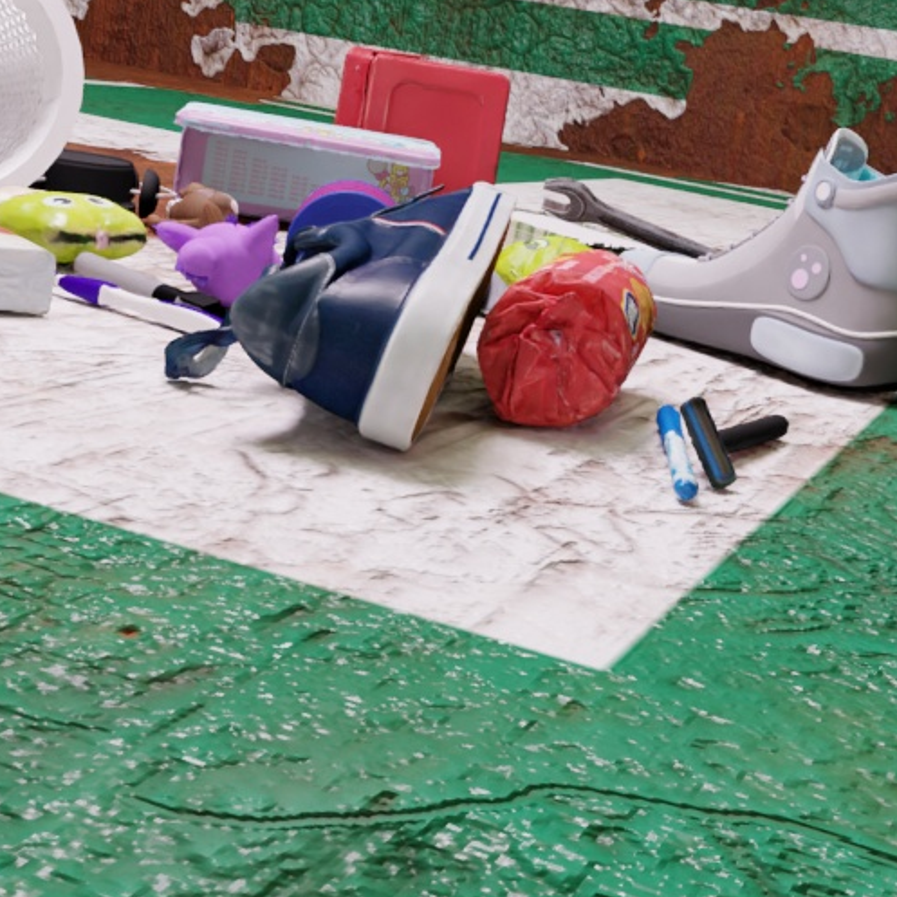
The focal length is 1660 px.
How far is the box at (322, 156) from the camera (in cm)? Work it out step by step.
Endpoints: (179, 149), (431, 190)
Real span ≈ 20.8 cm
Apparent span = √((431 - 179)² + (190 - 149)²) = 255 px
Distance from the camera = focal length · real span / apparent span = 1660 · 20.8 / 255 = 135.4 cm
